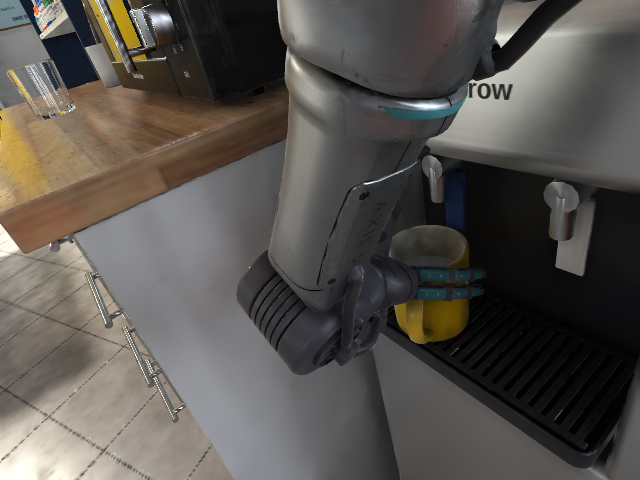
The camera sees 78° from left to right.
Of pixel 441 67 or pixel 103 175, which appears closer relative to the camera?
pixel 441 67

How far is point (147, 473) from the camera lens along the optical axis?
1.09 m

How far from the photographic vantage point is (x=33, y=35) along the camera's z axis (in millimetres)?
3549

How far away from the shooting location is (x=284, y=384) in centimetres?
57.8

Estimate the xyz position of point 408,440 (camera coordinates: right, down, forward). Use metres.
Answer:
(0.133, 0.301, 0.593)

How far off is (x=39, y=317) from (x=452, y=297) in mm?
2146

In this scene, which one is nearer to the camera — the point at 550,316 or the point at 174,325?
the point at 550,316

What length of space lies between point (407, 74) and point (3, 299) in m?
2.66

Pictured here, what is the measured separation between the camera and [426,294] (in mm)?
315

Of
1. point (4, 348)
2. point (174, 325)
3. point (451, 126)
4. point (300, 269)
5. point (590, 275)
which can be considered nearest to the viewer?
point (300, 269)

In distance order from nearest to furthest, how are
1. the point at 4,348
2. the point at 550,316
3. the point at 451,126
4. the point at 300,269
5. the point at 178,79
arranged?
the point at 300,269 < the point at 451,126 < the point at 550,316 < the point at 178,79 < the point at 4,348

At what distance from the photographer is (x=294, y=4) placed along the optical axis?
9.8cm

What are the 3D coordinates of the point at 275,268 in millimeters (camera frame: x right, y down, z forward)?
(-22, 14, 196)

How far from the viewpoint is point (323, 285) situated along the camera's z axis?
0.591 feet

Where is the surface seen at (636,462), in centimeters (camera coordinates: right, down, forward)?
(22.0, 15.4, 27.4)

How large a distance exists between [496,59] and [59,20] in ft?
5.97

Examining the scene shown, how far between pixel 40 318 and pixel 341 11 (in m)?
2.26

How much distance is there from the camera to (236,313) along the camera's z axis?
48.6 centimetres

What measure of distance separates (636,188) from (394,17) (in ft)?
0.57

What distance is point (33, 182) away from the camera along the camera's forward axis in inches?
14.72

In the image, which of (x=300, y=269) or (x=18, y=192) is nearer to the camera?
(x=300, y=269)

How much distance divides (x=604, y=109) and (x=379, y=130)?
0.14 m

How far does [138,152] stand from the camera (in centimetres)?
38.1
